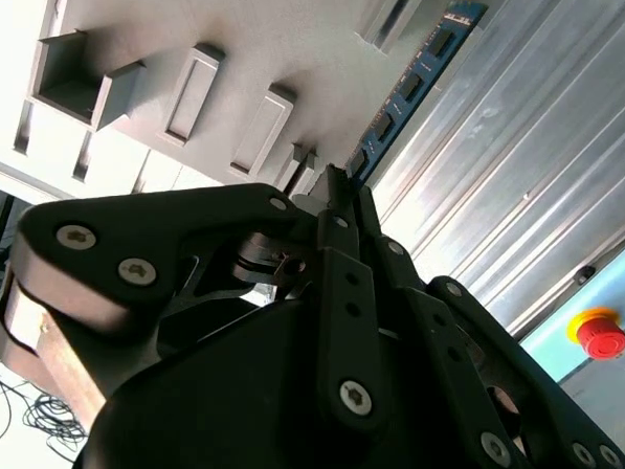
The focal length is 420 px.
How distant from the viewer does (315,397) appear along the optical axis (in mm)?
66

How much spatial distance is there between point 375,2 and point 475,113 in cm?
9.2

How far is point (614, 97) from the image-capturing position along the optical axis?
9.90 inches

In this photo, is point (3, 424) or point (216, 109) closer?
point (216, 109)

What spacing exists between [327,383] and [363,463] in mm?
13

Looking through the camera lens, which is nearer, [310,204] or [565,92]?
[310,204]

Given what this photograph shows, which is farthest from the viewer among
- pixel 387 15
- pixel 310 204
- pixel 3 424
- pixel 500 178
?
pixel 3 424

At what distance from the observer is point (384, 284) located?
0.372ft

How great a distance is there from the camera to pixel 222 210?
0.103m

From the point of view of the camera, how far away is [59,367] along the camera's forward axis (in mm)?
74

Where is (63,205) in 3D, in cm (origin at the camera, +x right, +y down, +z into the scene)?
(-4.9, -0.6, 8.0)

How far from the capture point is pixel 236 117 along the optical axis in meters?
0.254

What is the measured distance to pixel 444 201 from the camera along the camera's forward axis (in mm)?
291

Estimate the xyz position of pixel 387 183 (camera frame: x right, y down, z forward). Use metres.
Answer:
(0.052, -0.035, 0.285)

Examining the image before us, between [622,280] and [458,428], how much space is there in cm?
28.5

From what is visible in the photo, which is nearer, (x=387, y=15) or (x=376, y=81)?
(x=387, y=15)

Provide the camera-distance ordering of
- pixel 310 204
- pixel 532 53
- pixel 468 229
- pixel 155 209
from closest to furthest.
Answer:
pixel 155 209 < pixel 310 204 < pixel 532 53 < pixel 468 229

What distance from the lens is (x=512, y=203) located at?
291 mm

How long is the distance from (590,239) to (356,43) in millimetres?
226

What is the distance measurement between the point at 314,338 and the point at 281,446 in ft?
0.070

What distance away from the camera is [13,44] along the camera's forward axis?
0.789 ft

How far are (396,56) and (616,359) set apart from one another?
0.296 m

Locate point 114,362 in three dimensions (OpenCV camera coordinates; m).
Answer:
(-0.034, 0.022, 0.071)
